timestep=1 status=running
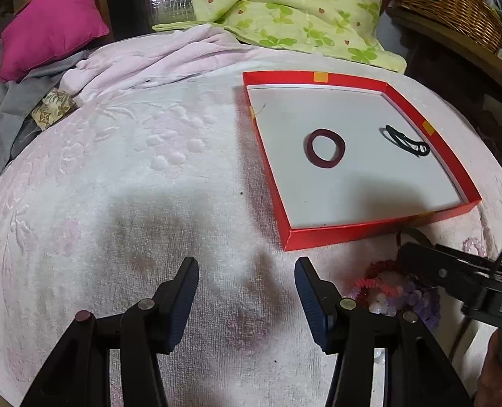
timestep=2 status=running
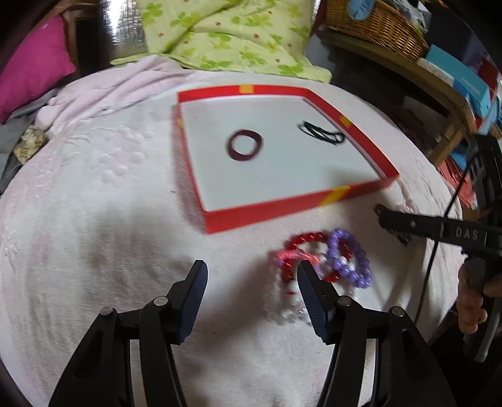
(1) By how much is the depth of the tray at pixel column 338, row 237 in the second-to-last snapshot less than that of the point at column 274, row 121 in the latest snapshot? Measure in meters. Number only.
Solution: 0.117
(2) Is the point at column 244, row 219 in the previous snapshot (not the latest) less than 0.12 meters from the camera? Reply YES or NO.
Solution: NO
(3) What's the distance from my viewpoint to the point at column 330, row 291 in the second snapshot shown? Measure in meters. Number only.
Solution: 0.082
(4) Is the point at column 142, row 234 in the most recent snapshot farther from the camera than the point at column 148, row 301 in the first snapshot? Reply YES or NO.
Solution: YES
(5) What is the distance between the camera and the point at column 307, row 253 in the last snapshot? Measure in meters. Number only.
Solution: 0.150
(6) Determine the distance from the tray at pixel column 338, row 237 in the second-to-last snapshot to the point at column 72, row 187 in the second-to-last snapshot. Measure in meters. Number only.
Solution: 0.274
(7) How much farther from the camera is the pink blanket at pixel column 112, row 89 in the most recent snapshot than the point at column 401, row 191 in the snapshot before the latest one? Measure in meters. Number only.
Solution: 0.101
